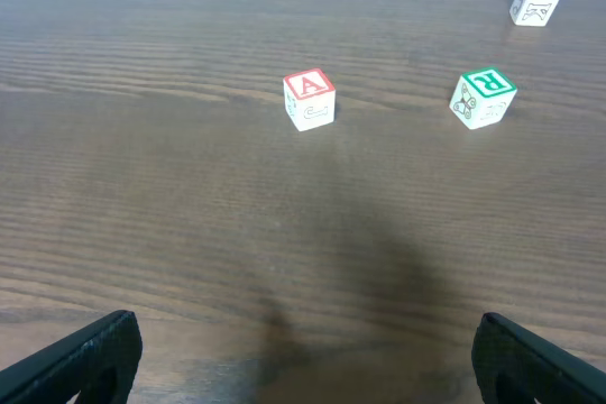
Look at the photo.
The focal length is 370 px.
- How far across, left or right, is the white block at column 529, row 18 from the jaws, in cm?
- 22.1 centimetres right
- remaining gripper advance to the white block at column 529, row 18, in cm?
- about 32.6 centimetres
